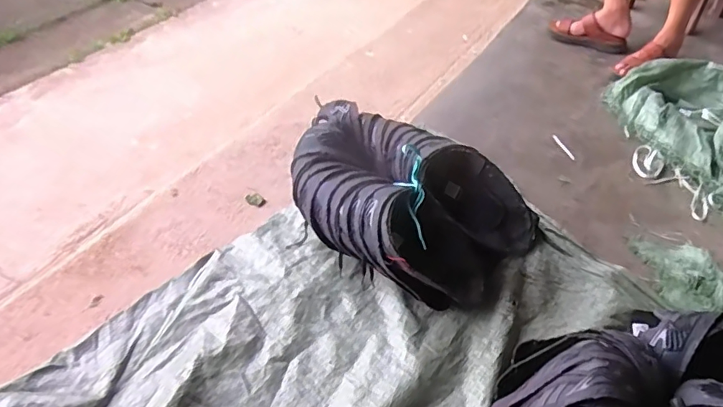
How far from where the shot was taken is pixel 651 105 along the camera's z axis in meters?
1.313

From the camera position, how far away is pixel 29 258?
1.173m

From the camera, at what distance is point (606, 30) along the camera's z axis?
66.26 inches

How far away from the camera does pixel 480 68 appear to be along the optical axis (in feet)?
5.318

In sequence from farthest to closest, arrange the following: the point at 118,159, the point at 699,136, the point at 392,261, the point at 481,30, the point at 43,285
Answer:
the point at 481,30 → the point at 118,159 → the point at 699,136 → the point at 43,285 → the point at 392,261

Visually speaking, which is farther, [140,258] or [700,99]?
[700,99]

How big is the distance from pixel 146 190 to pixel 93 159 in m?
0.191

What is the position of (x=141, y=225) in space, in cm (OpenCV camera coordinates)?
(-48.0, 5.5, 118.6)

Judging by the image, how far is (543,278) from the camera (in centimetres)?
96.9

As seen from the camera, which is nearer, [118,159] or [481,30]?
[118,159]

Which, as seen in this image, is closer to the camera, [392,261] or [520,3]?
[392,261]

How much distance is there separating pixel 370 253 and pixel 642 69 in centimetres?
111.8

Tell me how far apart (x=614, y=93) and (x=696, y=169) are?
36.0 cm

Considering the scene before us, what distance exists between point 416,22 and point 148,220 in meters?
1.307

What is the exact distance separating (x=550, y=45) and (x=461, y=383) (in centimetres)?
139.2

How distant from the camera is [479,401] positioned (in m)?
0.777

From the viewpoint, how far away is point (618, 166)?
1.239 m

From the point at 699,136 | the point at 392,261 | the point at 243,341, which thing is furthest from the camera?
the point at 699,136

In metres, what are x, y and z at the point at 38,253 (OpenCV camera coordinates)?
(-0.698, 0.115, 1.198)

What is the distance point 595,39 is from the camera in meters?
1.712

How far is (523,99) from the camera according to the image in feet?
4.817

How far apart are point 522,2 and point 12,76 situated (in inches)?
75.73

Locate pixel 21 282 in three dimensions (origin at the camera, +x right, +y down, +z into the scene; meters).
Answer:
(-0.681, 0.166, 1.110)
